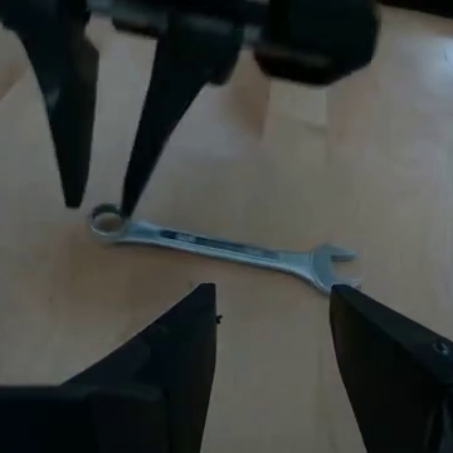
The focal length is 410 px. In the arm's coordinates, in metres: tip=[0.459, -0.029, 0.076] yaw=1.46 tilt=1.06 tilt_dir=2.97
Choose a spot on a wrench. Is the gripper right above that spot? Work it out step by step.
Wrench: pixel (310, 264)
Going straight down, the gripper lands at: (236, 395)
Error right in the image: about 0.038 m
Error up in the image: about 0.067 m
Image right, in the arm's axes = (cos(yaw), sin(yaw)) = (cos(1.46), sin(1.46)) = (0.111, 0.994)
Image up, in the arm's axes = (-sin(yaw), cos(yaw)) = (-0.994, 0.111)
Move = error right * image right + error up * image up = 0.038 * (0.111, 0.994) + 0.067 * (-0.994, 0.111) = (-0.062, 0.045) m
Target = tip + move = (0.459, -0.029) + (-0.062, 0.045) = (0.397, 0.016) m
Length of the move = sqrt((-0.062)^2 + 0.045^2) = 0.077 m
Lined up (within 0.02 m)? 0.077 >= 0.02, so no
